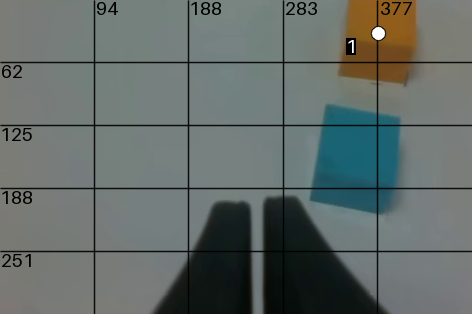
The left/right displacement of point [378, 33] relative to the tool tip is 0.087 m right.
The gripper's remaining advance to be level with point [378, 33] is 0.273 m.
